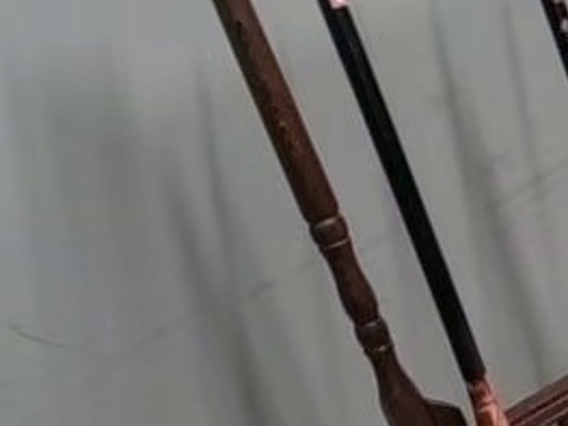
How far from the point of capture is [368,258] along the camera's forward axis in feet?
1.776

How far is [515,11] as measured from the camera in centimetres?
56.2

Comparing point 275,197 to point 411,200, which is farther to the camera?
point 275,197

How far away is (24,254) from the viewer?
0.495m

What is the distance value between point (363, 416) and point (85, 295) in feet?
0.635

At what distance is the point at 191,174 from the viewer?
0.519 meters

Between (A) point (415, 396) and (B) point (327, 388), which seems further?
(B) point (327, 388)

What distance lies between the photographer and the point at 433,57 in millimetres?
546

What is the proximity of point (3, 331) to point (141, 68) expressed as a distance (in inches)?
6.72

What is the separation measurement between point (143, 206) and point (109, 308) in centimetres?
6.3

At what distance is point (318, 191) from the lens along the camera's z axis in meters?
0.354

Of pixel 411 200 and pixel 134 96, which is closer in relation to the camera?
pixel 411 200

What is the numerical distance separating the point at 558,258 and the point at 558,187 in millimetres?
49

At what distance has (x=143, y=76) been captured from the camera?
20.13 inches

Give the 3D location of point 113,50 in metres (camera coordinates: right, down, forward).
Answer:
(-0.098, -0.093, 0.507)

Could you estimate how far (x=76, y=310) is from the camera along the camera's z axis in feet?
1.648

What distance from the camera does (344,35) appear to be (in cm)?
36.6

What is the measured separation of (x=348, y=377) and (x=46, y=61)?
264 millimetres

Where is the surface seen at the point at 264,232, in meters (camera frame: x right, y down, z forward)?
(-0.011, 0.013, 0.532)

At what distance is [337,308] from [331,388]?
2.05 inches

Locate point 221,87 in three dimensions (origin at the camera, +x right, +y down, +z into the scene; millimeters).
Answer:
(-37, -75, 524)
